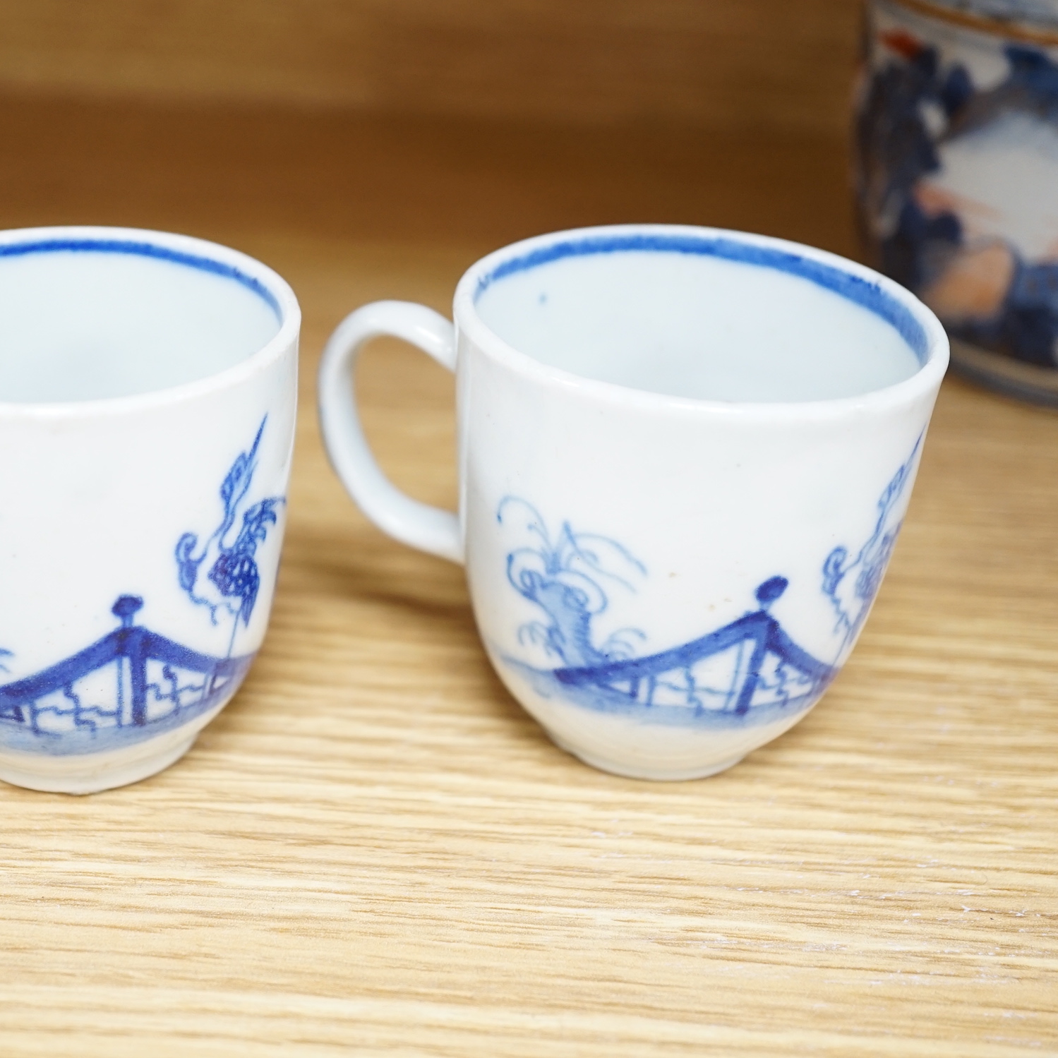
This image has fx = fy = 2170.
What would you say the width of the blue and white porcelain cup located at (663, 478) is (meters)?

0.071 m

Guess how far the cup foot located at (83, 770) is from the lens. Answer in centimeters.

28.8 cm

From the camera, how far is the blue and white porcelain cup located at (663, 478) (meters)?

0.266 m

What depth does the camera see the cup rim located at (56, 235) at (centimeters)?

30.5 cm

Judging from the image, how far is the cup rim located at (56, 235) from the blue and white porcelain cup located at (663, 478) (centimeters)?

9.6 cm

